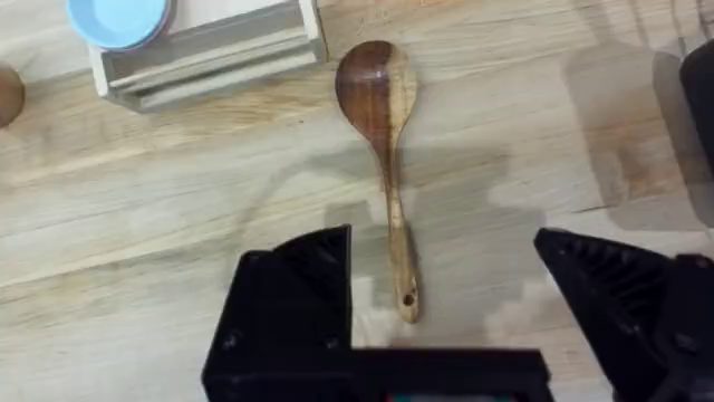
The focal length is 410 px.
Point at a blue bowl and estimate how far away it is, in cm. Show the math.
Position in the image: (117, 17)
Edge pixels: (71, 25), (165, 25)
Size in the image = 165 - 71 = 94 px
Actual size ≈ 7.1 cm
Depth = focal length · actual size / size in the image = 410 · 7.1 / 94 = 31.0 cm
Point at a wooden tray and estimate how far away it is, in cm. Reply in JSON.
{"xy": [212, 56], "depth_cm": 33.0}
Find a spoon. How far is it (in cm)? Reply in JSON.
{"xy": [386, 133], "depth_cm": 35.0}
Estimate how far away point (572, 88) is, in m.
0.350
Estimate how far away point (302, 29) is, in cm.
32.2
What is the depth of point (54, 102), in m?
0.383
